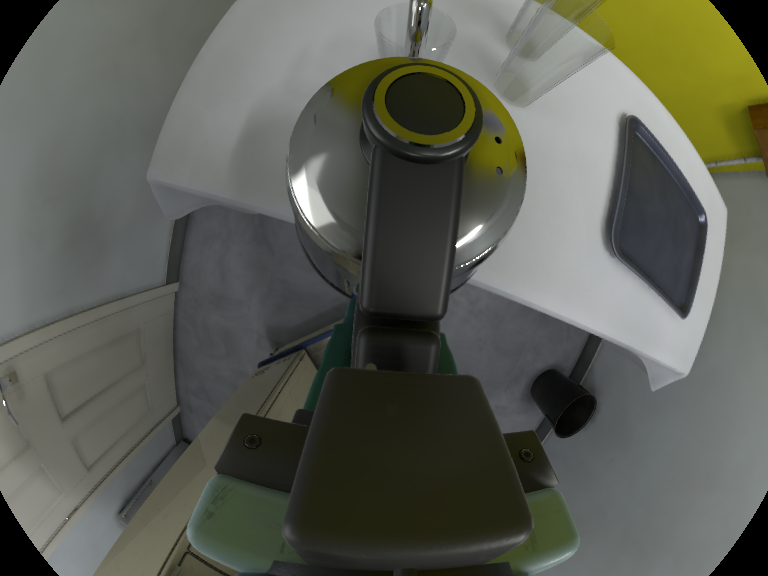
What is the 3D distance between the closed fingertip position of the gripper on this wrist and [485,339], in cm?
104.1

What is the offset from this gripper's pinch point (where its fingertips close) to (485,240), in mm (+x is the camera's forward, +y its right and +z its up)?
(-86, 31, 31)

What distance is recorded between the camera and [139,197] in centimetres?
63.1

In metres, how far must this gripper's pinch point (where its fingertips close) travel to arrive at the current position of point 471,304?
0.958

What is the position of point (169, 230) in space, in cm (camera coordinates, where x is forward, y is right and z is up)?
(87.3, -95.6, 25.6)

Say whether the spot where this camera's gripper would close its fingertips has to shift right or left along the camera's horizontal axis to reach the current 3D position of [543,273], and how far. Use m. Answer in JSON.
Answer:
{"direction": "right", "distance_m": 0.178}

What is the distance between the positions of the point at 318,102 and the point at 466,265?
0.259 feet

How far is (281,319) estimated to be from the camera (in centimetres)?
106.8

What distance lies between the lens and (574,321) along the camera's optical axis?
275 mm

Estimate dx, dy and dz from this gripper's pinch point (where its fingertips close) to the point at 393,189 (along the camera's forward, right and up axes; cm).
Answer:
(-10.9, -0.1, 3.8)

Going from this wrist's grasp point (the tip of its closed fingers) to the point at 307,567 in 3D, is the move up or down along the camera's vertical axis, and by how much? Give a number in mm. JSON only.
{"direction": "down", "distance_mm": 27}

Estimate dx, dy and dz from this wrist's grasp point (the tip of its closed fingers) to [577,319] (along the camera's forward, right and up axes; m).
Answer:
(0.103, 0.246, -0.025)

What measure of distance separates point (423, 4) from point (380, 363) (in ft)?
0.506

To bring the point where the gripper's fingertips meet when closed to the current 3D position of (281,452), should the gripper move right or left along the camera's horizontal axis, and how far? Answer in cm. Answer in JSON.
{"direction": "left", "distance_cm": 2.6}

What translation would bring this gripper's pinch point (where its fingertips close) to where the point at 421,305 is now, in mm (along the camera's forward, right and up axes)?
(-102, 6, 11)

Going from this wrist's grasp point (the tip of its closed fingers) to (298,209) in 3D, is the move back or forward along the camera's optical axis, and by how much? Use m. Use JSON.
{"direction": "back", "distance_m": 0.083}

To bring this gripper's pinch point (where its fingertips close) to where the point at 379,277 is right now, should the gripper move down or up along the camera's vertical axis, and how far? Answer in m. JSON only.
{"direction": "up", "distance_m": 0.018}

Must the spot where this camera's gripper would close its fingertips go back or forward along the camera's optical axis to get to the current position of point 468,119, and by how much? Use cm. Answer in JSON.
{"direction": "back", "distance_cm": 11.7}

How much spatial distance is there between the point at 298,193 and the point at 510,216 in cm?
7.3

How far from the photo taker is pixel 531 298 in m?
0.265
